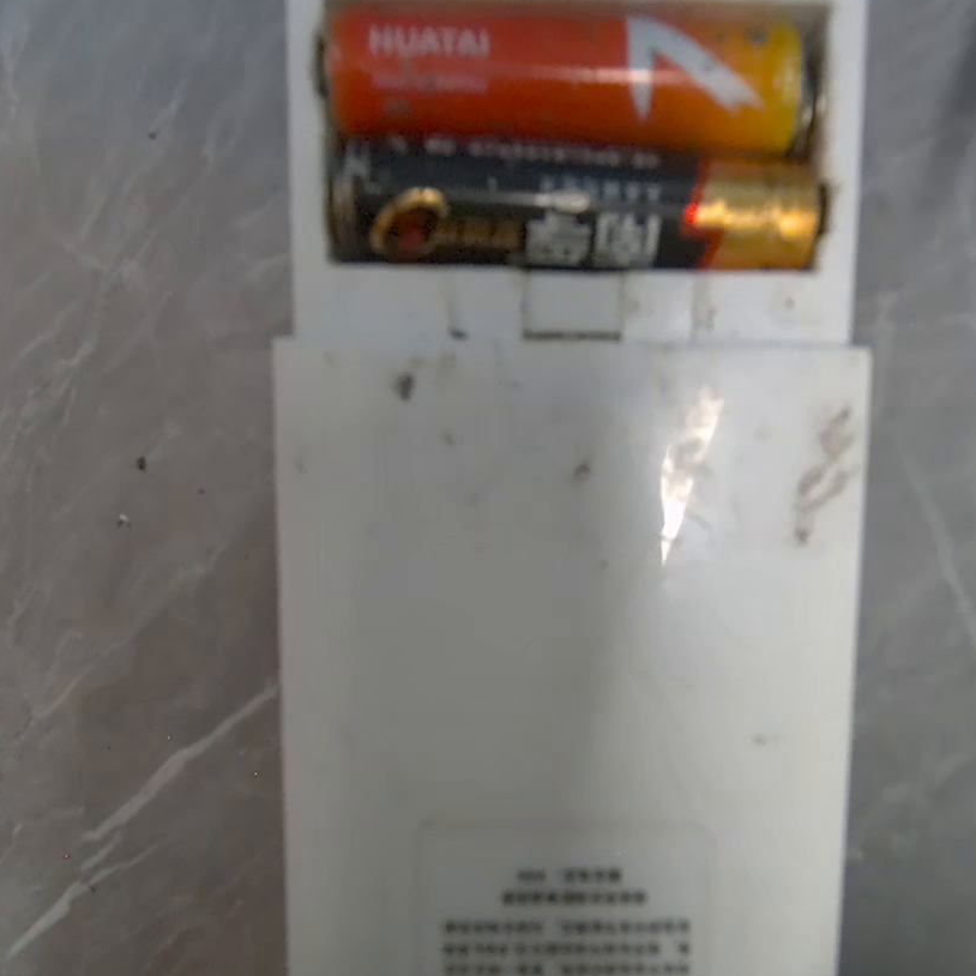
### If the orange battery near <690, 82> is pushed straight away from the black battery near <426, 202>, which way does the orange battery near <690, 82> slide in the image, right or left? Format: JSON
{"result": "right"}

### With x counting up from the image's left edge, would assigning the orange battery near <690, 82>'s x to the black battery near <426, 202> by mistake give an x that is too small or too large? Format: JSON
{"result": "too large"}

